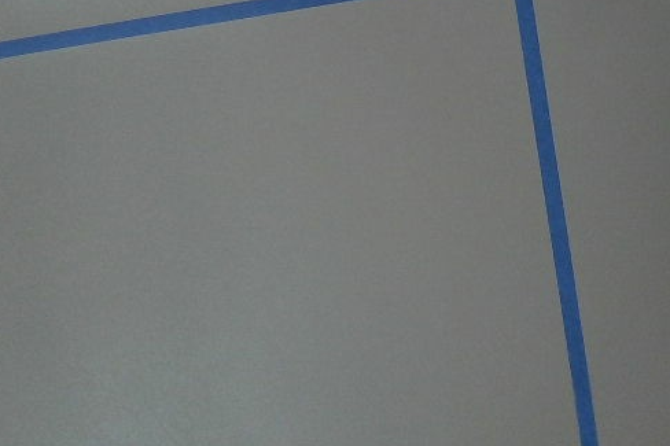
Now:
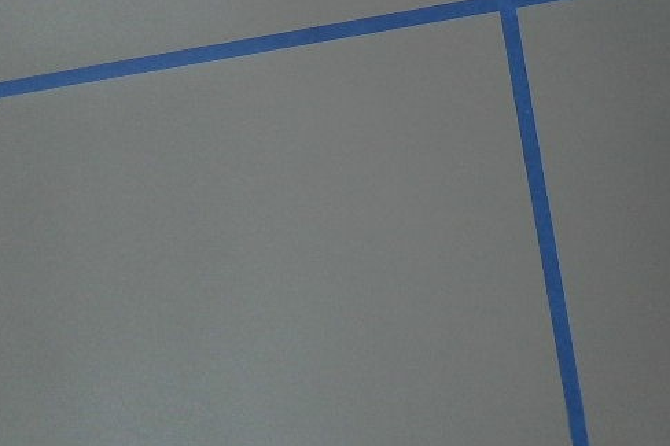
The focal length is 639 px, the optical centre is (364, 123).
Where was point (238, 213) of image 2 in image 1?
[235, 183]
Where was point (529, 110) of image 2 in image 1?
[540, 79]
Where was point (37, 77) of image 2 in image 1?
[25, 39]
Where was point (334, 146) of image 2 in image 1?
[336, 115]
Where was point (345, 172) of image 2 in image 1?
[347, 142]
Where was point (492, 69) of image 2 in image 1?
[502, 36]
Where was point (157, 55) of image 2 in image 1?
[151, 18]
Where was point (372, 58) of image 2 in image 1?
[377, 23]
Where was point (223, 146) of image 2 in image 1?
[220, 113]
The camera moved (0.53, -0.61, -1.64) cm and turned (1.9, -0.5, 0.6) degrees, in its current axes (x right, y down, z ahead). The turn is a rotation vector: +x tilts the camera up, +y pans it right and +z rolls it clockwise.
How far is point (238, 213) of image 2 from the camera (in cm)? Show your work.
In image 1: (235, 183)
Lens distortion: small
With the camera's turn undone = (235, 183) rotated by (-1.9, 0.5, -0.6) degrees = (241, 206)
Parallax in y = 206 - 213 = -7 px, too small to triangulate
Depth ~ 39.9 cm
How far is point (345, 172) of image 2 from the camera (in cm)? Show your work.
In image 1: (347, 142)
Lens distortion: small
With the camera's turn undone = (347, 142) rotated by (-1.9, 0.5, -0.6) degrees = (353, 163)
Parallax in y = 163 - 172 = -9 px, too small to triangulate
Depth ~ 39.4 cm
